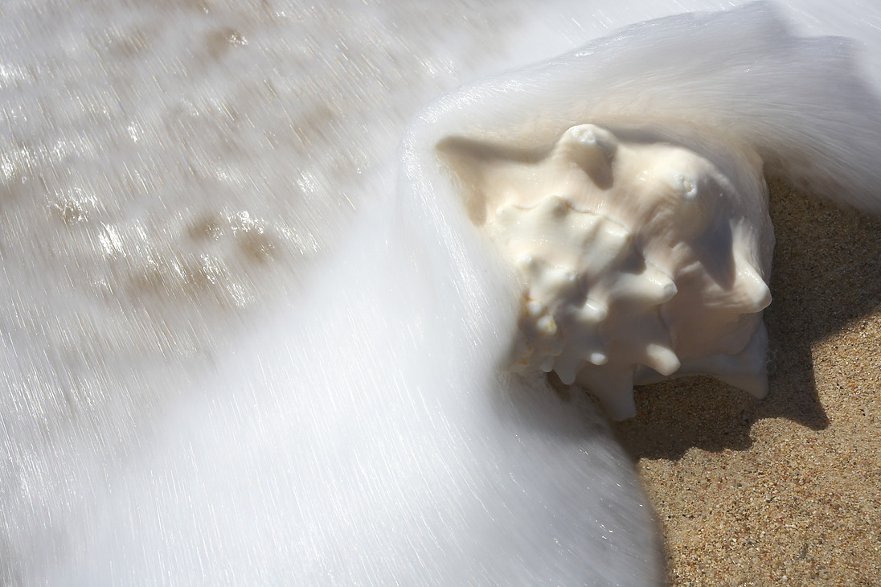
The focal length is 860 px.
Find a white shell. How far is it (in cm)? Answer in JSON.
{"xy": [628, 257], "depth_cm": 36.5}
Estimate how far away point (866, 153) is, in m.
0.444
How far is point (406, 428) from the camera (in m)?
0.367
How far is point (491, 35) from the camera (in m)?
0.501
